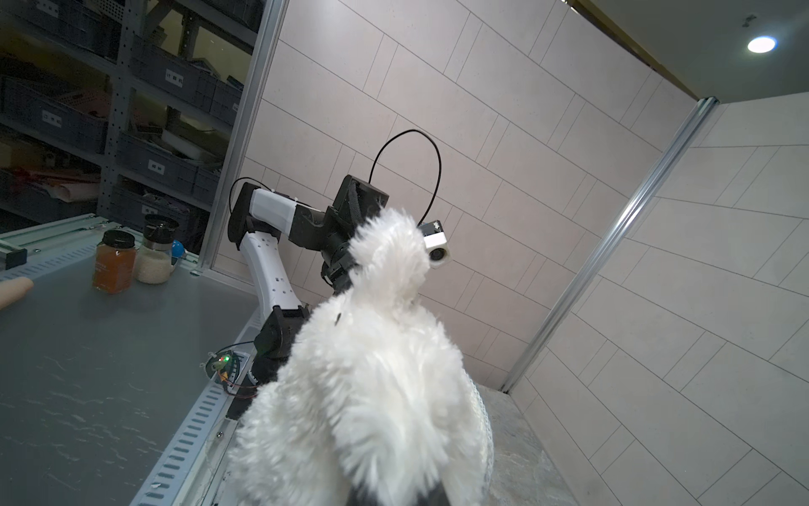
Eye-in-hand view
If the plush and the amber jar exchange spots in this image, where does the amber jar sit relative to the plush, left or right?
Right
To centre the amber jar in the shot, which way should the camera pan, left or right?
Left
